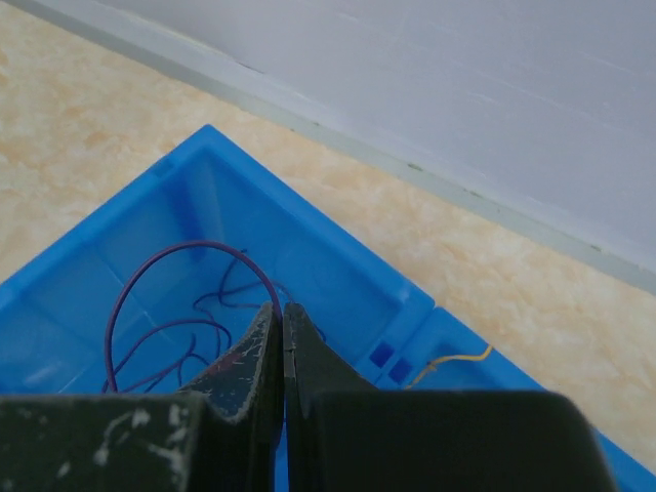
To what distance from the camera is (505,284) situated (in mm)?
346

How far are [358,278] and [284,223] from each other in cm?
4.9

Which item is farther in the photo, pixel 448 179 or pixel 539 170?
pixel 448 179

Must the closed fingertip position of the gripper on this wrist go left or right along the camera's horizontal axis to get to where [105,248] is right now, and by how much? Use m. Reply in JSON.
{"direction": "left", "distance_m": 0.097}

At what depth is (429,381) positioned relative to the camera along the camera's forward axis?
203 millimetres

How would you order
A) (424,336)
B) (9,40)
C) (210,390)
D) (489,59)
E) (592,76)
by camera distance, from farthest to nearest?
(9,40), (489,59), (592,76), (424,336), (210,390)

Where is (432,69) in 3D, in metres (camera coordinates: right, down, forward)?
(0.075, -0.128, 0.327)

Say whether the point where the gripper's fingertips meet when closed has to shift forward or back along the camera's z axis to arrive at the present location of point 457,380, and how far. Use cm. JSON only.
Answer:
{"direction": "forward", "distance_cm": 6.2}

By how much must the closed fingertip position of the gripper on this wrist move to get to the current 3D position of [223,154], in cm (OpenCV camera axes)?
(-4.0, -7.0, 8.1)

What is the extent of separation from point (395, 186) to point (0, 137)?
0.329m

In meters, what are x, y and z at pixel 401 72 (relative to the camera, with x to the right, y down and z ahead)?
(0.055, -0.132, 0.341)

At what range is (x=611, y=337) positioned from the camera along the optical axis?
0.338 m

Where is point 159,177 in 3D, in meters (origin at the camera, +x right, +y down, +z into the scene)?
(-0.086, -0.035, 0.220)

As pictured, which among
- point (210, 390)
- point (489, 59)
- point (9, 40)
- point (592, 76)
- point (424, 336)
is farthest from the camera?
point (9, 40)

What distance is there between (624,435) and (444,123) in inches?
10.02

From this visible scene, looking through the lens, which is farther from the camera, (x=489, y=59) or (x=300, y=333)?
(x=489, y=59)

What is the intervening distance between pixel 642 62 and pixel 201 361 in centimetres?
31.8

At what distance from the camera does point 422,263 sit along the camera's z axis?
1.131 ft

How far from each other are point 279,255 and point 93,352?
0.430 feet

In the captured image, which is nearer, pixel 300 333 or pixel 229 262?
pixel 300 333

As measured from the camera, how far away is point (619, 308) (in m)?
0.350

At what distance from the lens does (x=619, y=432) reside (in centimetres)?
30.9

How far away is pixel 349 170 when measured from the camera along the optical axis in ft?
1.225

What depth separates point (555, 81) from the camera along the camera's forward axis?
0.295m

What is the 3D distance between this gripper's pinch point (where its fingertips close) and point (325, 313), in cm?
12.6

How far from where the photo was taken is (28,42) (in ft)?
1.286

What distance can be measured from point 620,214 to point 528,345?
131 mm
